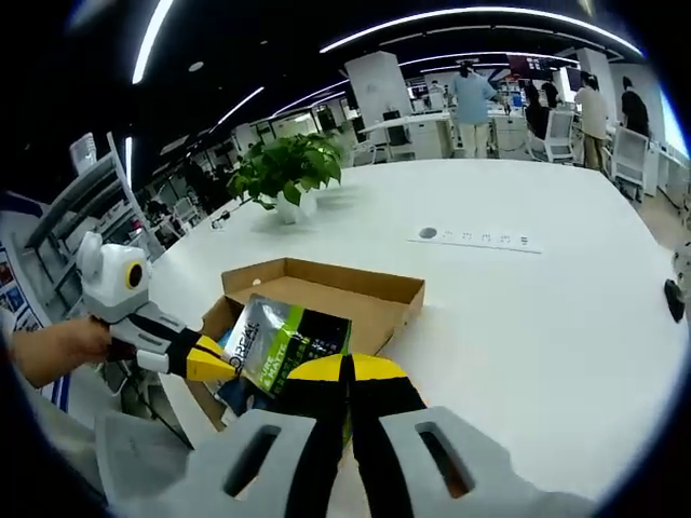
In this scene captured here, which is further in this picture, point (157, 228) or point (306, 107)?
point (306, 107)

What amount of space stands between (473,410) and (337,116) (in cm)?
645.2

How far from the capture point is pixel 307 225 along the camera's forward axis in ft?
2.318

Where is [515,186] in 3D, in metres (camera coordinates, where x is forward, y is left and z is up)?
(0.514, -0.499, 0.203)

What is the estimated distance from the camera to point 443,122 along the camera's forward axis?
2554mm

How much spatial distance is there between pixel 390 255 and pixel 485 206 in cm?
28.6

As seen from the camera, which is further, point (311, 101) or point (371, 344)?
point (311, 101)

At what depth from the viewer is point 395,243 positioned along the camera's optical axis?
47.8 centimetres

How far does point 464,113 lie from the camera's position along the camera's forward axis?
188.8 cm

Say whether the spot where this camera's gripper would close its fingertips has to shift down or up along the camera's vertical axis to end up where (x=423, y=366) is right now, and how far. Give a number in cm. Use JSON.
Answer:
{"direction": "down", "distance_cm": 8.4}

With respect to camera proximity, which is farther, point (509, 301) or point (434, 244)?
point (434, 244)

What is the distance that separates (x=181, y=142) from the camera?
4517 mm

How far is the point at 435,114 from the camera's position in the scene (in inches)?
111.07

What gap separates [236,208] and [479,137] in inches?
100.50

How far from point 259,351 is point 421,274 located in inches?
11.66

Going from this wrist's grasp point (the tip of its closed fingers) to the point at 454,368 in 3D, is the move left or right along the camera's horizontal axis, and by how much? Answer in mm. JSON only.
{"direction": "right", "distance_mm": 120}

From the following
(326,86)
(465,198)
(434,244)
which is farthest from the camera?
(326,86)

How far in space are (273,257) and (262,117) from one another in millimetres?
6432

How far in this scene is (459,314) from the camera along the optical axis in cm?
29.0

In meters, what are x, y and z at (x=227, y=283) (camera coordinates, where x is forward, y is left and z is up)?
(0.362, 0.212, -0.051)

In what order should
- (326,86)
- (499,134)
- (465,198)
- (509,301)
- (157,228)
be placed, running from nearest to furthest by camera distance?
(509,301)
(465,198)
(499,134)
(157,228)
(326,86)

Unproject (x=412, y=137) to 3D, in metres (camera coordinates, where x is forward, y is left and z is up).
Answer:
(2.734, -0.909, 1.609)

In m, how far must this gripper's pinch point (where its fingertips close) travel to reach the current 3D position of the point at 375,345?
0.093

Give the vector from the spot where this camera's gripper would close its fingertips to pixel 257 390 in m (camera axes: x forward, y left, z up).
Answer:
(0.032, 0.088, -0.061)

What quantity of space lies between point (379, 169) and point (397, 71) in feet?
17.455

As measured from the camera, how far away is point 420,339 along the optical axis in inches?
11.13

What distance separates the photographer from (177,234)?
4.214m
